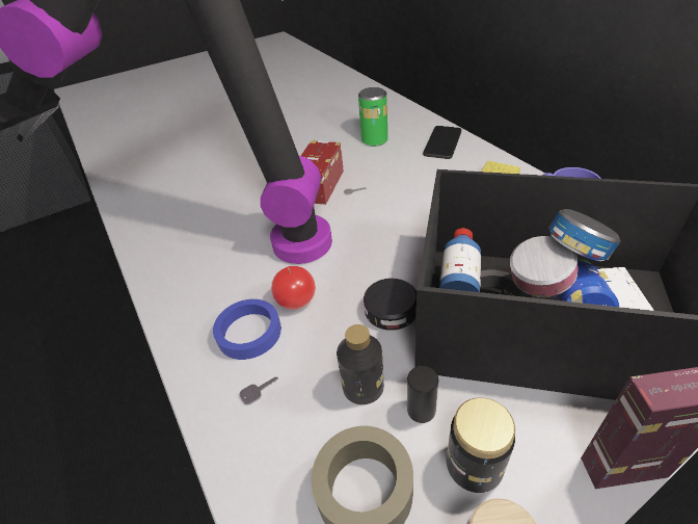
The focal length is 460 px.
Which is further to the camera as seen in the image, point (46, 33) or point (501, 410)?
point (46, 33)

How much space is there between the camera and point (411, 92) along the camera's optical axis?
178.3 centimetres

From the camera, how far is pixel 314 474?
0.505 metres

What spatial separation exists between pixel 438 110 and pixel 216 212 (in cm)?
105.3

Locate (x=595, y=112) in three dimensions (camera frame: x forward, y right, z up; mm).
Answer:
(1146, 634, 383)

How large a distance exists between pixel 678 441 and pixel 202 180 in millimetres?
978

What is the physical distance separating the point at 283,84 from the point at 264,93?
2.777 ft

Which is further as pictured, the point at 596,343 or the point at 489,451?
the point at 596,343

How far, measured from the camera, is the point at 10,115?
694 millimetres

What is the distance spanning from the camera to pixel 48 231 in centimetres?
206.6

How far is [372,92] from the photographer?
1.048 metres

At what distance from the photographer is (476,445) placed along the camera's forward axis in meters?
0.456

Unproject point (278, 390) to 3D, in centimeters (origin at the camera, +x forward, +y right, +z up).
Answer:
(64.1, -9.7, -17.9)

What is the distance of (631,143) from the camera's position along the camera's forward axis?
1.099 m

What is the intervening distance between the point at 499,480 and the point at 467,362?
0.146 metres

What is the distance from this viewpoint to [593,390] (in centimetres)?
58.0

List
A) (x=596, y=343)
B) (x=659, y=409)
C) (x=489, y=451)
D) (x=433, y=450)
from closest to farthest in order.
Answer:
(x=659, y=409)
(x=489, y=451)
(x=596, y=343)
(x=433, y=450)

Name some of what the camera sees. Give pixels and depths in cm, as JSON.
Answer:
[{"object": "bottle", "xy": [360, 365], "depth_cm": 55.6}, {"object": "box", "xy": [660, 424], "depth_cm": 40.8}, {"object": "cylinder", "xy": [422, 393], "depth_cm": 53.6}, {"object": "jar", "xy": [480, 444], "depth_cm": 45.6}]
